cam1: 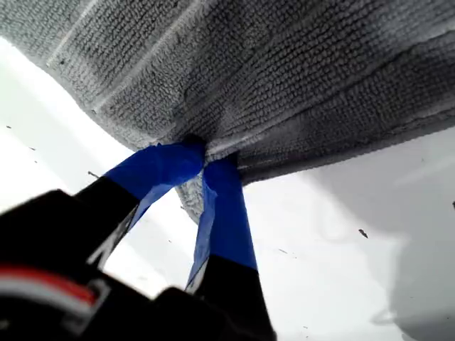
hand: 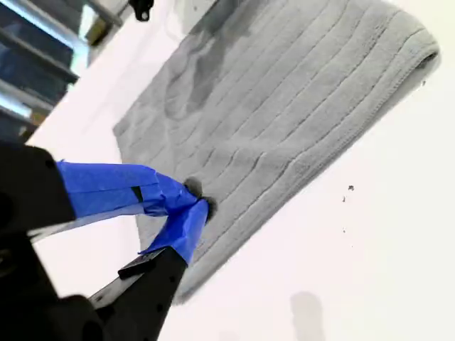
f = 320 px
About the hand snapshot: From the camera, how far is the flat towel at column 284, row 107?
Around 0.237 meters.
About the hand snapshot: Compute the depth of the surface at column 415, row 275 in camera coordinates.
I'd say 0.159 meters.
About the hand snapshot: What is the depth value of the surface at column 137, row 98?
The depth is 0.410 meters.
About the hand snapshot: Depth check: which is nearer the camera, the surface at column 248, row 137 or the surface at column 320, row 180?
Closer: the surface at column 320, row 180
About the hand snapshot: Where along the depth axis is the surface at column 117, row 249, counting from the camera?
It's roughly 0.315 meters from the lens.
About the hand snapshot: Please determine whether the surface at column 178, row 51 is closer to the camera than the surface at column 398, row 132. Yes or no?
no
